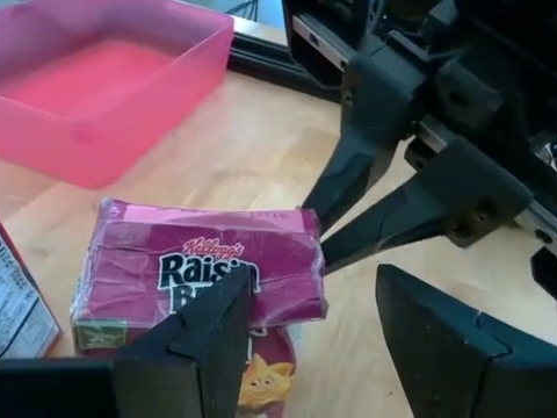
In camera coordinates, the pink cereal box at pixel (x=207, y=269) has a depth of 10.9 cm.
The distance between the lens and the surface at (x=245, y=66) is 45.6 cm.
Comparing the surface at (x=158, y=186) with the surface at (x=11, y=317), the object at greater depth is the surface at (x=158, y=186).
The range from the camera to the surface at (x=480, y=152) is 11.8 cm.
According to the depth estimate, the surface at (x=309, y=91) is 44.2 cm from the camera.
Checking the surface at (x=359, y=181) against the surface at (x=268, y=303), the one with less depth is the surface at (x=268, y=303).
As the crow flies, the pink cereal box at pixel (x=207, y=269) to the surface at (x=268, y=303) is 2.0 cm.
